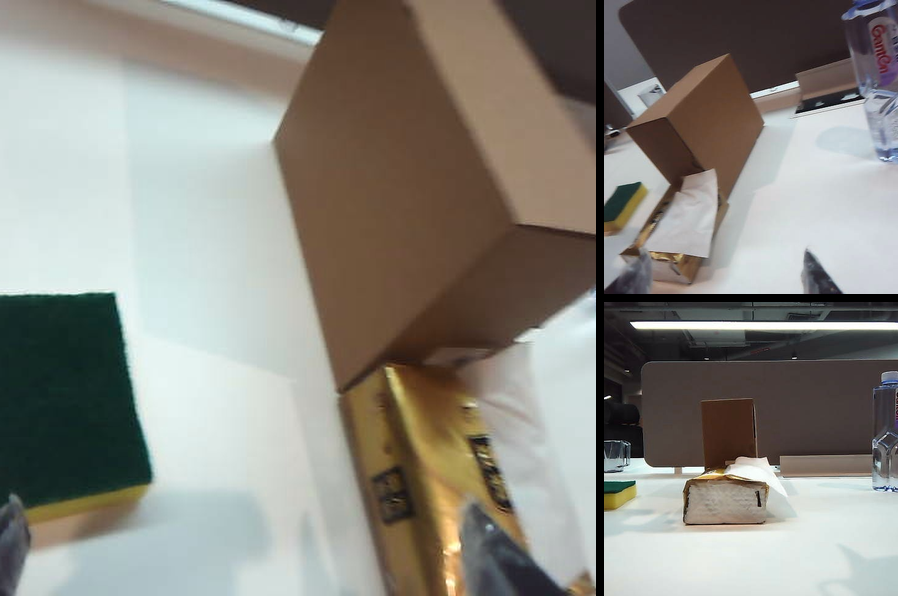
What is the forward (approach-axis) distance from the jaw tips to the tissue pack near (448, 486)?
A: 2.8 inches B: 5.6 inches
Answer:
B
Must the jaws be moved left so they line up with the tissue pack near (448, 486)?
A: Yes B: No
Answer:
B
